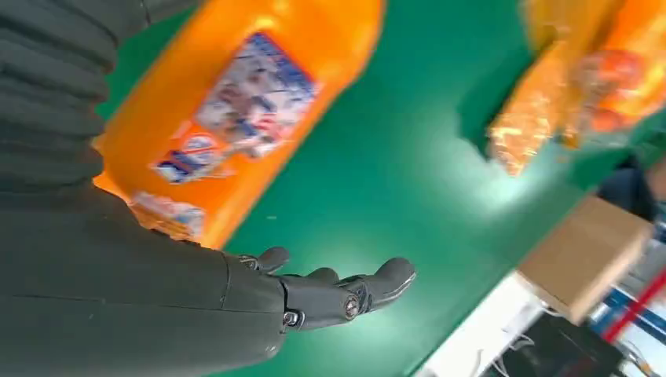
> distance camera pixel (156, 42)
a) 19.8 cm b) 38.9 cm c) 27.8 cm
a
> Estimate how far from the lens pixel (649, 146) is.
a) 97.0 cm b) 139.8 cm c) 67.3 cm
c
> Please tell me whether pixel (382, 35) or pixel (621, 126) is farther from the camera.
a) pixel (382, 35) b) pixel (621, 126)
b
> Which is the more distant of pixel (354, 331) and pixel (631, 149)?
a) pixel (354, 331) b) pixel (631, 149)
b
